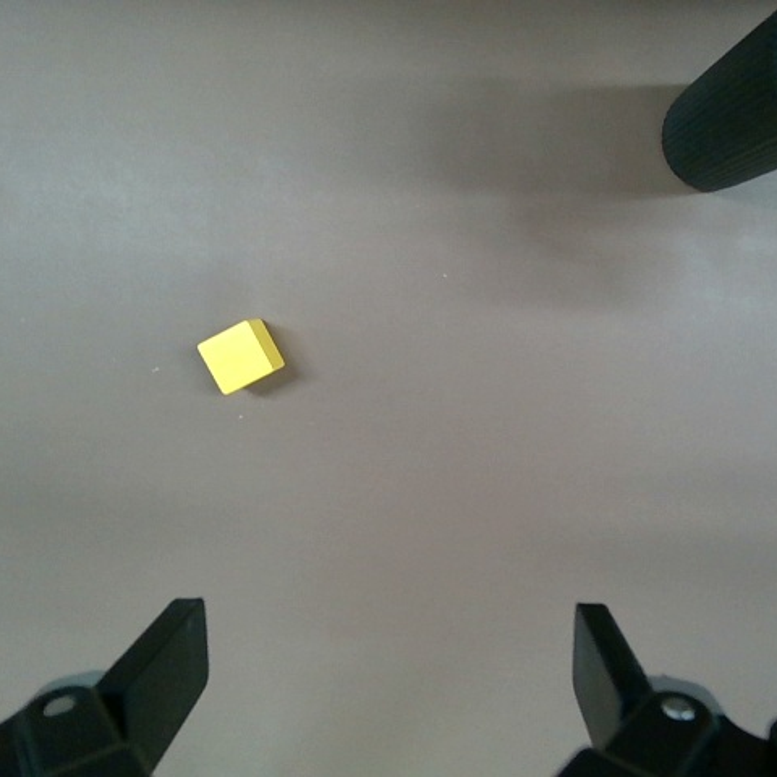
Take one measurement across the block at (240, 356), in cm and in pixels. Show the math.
True span: about 4.9 cm
Edge pixels: (227, 329), (253, 381)
Span in the image = sqrt((253 - 227)^2 + (381 - 329)^2) = 58 px
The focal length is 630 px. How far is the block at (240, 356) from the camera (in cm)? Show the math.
Depth = focal length * true span / span in the image = 630 * 4.9 / 58 = 53.2 cm
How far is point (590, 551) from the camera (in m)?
0.610
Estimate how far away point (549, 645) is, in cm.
62.3
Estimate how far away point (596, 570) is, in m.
0.613
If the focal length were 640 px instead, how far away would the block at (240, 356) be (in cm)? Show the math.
Depth = focal length * true span / span in the image = 640 * 4.9 / 58 = 54.1 cm
